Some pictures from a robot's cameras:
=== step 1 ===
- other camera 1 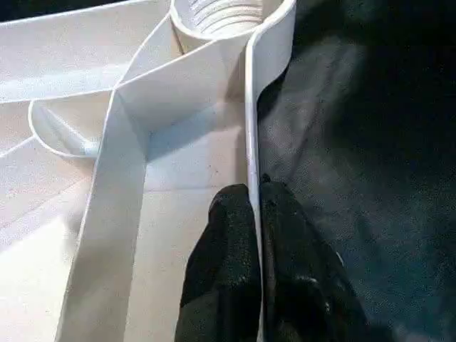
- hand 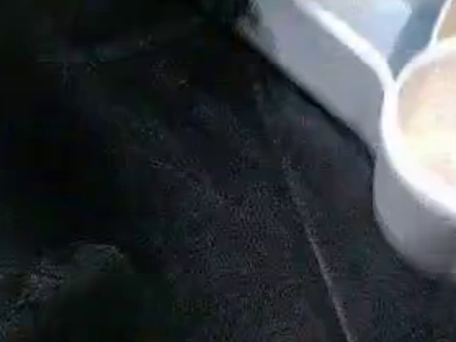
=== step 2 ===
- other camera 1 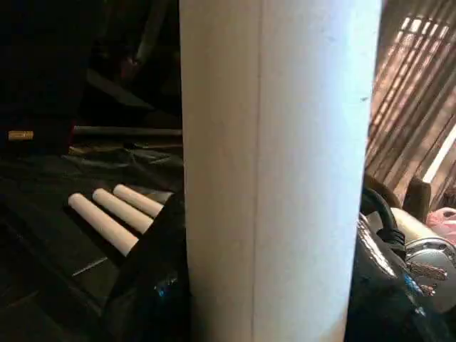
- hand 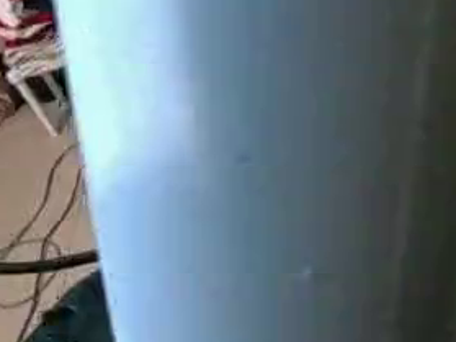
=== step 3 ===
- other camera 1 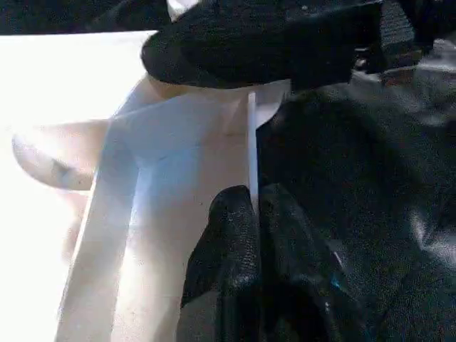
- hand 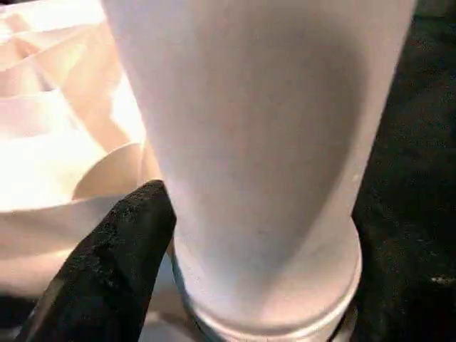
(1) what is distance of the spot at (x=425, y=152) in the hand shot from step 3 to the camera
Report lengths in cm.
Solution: 20.3
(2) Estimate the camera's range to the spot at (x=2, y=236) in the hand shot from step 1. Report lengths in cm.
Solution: 19.5
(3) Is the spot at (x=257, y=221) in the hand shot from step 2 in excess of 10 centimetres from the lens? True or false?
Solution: False.
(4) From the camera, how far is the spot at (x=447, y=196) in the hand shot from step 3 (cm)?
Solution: 17.2
